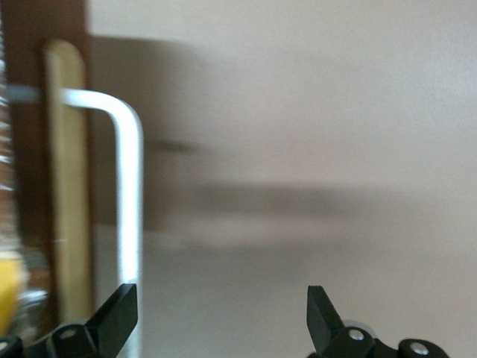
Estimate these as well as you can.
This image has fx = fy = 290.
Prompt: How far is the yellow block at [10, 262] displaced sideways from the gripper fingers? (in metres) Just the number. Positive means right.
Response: -0.113

